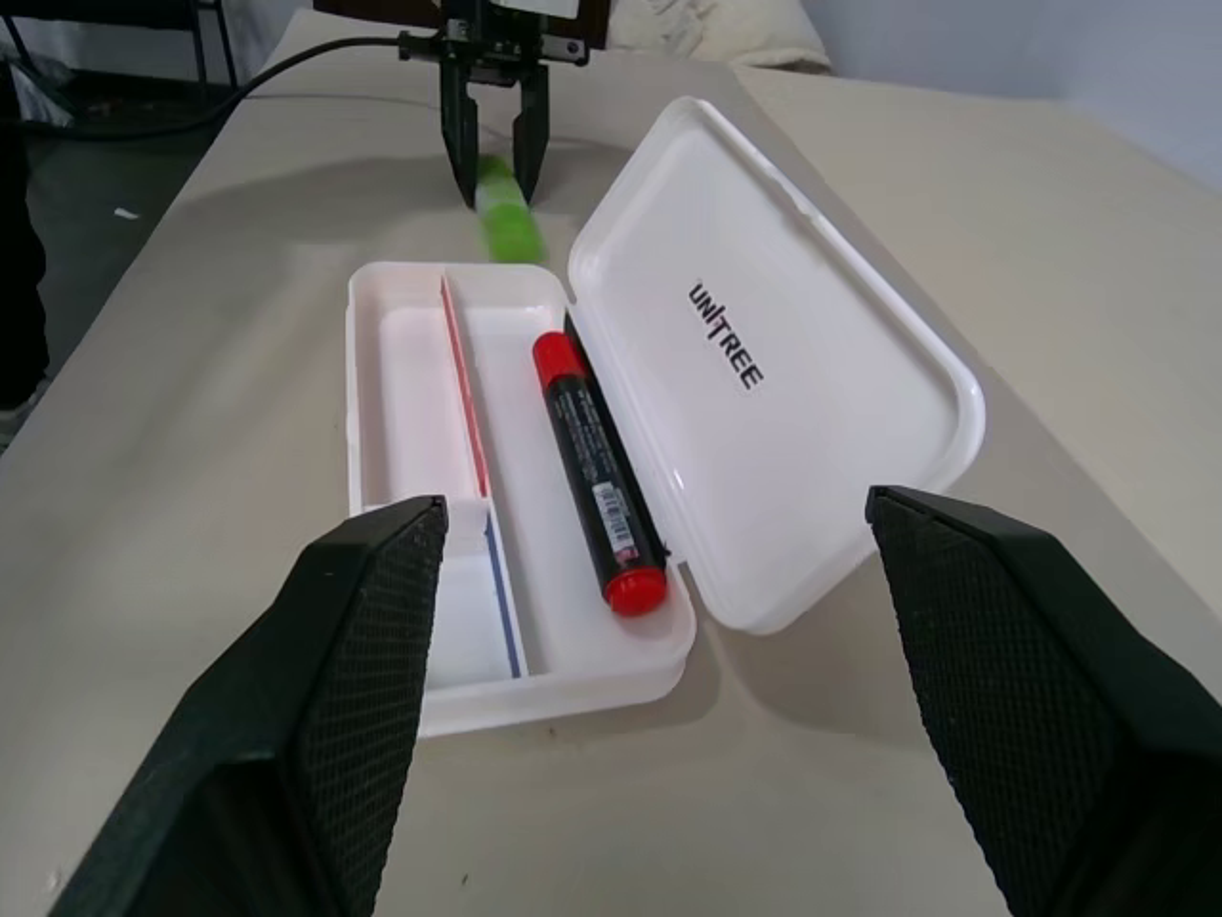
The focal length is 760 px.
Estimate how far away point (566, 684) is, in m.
0.187
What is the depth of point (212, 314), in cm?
30.0
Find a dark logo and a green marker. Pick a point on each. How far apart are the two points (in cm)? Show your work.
Dark logo: at (711, 310), depth ≈ 24.5 cm
Green marker: at (510, 234), depth ≈ 36.8 cm
Gap in the image plane ≈ 10.0 cm
Depth gap = 36.8 − 24.5 = 12.3 cm
Straight-line distance = √(gap in the image plane² + depth gap²) = √(10.0² + 12.3²) = 15.9 cm
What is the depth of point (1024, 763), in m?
0.067
